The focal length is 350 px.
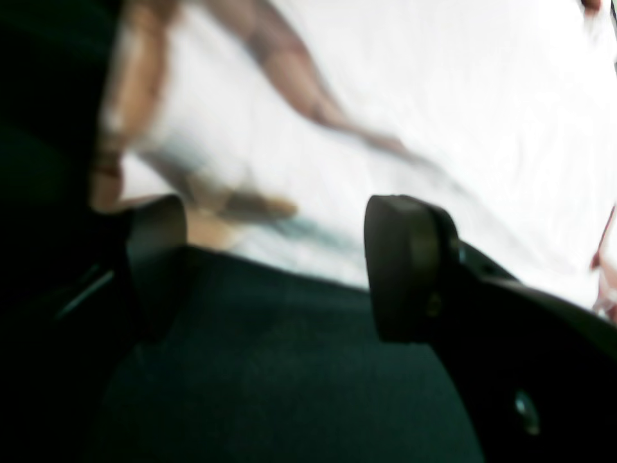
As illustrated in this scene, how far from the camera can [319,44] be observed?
163mm

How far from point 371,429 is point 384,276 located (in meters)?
0.118

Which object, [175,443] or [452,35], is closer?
[175,443]

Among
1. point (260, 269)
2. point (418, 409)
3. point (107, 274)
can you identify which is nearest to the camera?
point (107, 274)

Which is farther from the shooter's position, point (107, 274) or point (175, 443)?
point (175, 443)

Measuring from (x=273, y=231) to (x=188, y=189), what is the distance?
1.51 inches

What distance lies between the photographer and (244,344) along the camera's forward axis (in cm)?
13.1

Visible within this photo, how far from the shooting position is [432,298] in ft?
0.273

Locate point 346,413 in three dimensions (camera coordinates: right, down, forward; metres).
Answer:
(0.017, 0.084, 0.163)

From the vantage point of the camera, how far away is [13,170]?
0.088 metres

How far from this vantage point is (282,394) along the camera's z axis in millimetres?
141

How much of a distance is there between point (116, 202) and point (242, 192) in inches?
1.78

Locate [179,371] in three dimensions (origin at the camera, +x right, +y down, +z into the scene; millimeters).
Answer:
(-44, 48, 116)

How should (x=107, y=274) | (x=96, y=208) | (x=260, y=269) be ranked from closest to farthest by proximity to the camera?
(x=107, y=274) → (x=96, y=208) → (x=260, y=269)

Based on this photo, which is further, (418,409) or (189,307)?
(418,409)

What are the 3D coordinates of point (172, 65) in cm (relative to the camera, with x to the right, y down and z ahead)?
(-4.6, -5.6, 11.5)

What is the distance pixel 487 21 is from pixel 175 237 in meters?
0.278

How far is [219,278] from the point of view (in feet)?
0.415

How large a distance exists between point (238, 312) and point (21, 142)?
86 millimetres

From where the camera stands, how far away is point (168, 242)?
0.093 m

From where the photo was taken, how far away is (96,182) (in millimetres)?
100

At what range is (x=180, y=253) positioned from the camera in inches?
4.01

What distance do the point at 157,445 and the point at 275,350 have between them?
5.2cm
